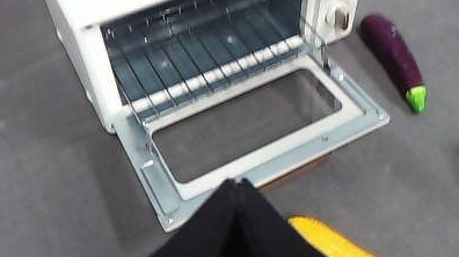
The breadth of the eggplant is about 4.0 centimetres.
The eggplant lies at roughly 71.6 centimetres from the camera.
